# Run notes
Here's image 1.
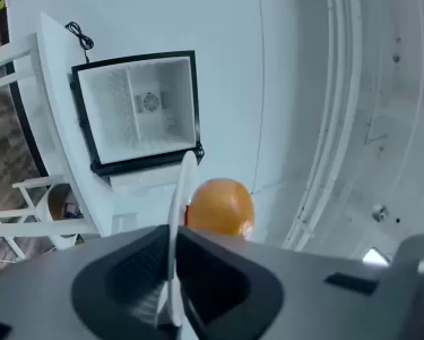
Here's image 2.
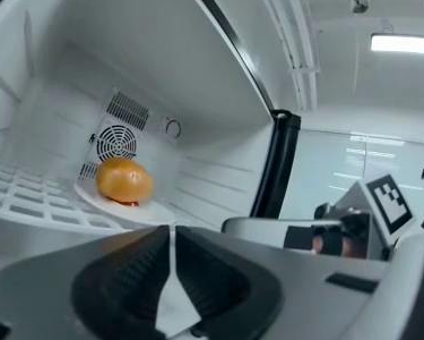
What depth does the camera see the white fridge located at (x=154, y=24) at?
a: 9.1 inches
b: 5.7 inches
b

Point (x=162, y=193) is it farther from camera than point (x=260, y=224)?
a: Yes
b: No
a

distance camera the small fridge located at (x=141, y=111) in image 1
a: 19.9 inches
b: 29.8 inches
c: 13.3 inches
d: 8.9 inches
b

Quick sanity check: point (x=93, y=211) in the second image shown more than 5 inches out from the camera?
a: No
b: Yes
b

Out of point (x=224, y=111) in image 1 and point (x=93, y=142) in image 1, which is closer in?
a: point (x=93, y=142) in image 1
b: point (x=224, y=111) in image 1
a

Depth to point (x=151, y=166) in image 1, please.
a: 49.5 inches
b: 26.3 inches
b

